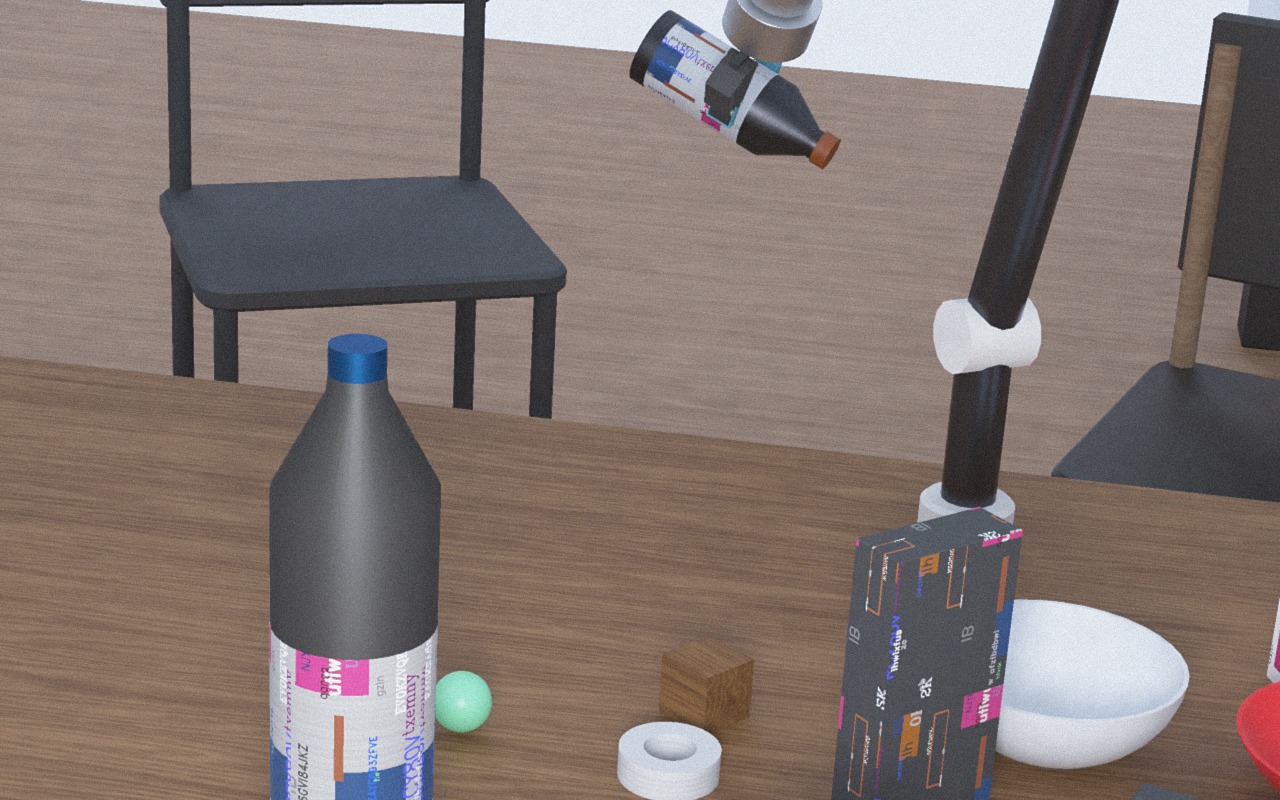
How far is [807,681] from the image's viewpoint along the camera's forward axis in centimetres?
155.9

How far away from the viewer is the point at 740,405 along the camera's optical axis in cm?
372.7

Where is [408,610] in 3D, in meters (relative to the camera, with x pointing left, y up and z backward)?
(0.119, -0.108, -1.228)

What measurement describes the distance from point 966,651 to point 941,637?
1.00 inches

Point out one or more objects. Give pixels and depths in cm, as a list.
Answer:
- bottle (354, 594): 121.0 cm
- ball (462, 701): 145.2 cm

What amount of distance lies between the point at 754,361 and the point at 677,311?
0.258m

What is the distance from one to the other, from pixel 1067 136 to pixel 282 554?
658 mm

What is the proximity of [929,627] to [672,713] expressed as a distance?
222 millimetres

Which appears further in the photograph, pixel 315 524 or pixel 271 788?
pixel 271 788

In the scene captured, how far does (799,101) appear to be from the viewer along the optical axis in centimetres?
202.8

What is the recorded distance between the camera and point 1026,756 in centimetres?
144.2

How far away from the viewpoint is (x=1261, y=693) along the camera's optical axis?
149.1cm

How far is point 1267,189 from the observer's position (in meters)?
2.554

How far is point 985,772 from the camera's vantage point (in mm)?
1419

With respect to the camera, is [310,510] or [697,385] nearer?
[310,510]

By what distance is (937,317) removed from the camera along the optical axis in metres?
1.726

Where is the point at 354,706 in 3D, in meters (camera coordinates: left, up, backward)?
(0.147, -0.158, -1.234)

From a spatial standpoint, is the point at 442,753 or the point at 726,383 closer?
the point at 442,753
